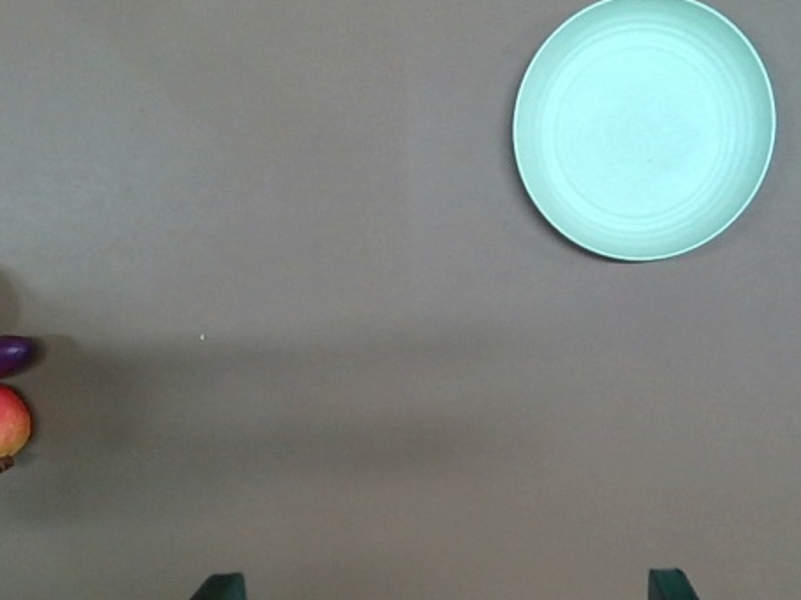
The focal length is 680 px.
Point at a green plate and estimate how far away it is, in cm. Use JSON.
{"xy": [643, 117], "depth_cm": 59.9}
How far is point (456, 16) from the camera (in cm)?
59.5
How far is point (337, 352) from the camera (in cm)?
64.6
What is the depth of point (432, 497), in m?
0.665
